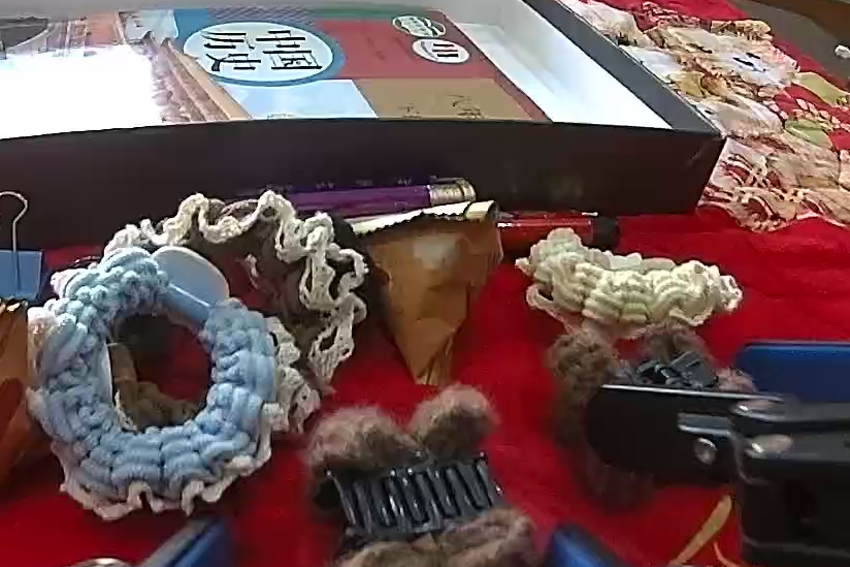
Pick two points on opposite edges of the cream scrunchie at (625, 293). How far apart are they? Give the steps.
Real span ≈ 6.3 cm
Opposite edges: (517, 265), (715, 313)
Span in the image = √((715 − 517)² + (313 − 265)²) = 204 px
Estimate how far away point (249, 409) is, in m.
0.164
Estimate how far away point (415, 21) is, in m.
0.407
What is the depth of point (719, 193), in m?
0.332
